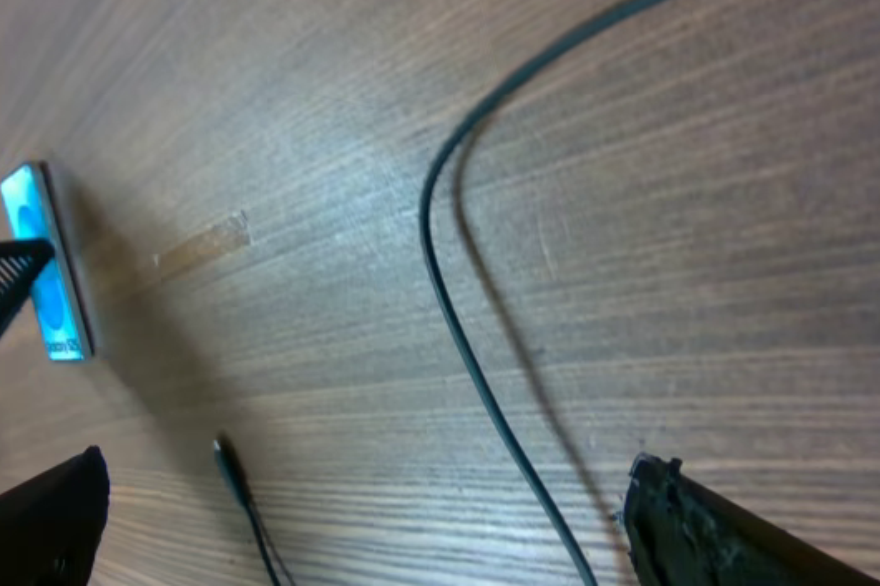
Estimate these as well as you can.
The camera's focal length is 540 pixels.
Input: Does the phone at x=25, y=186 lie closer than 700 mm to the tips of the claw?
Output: Yes
